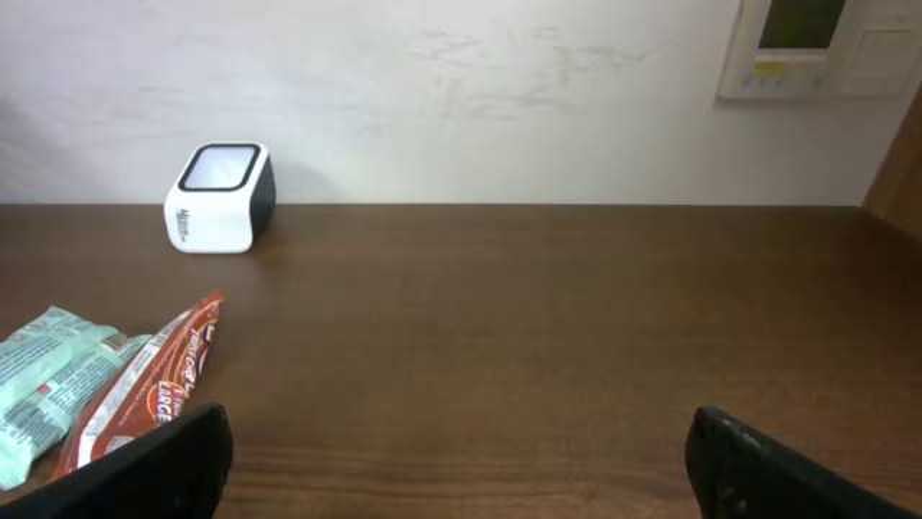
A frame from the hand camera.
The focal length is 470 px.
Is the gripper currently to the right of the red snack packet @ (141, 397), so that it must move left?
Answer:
yes
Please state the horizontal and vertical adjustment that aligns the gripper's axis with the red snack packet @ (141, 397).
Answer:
left 0.205 metres, down 0.135 metres
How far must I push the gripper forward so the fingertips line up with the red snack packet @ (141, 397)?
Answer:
about 0.162 metres
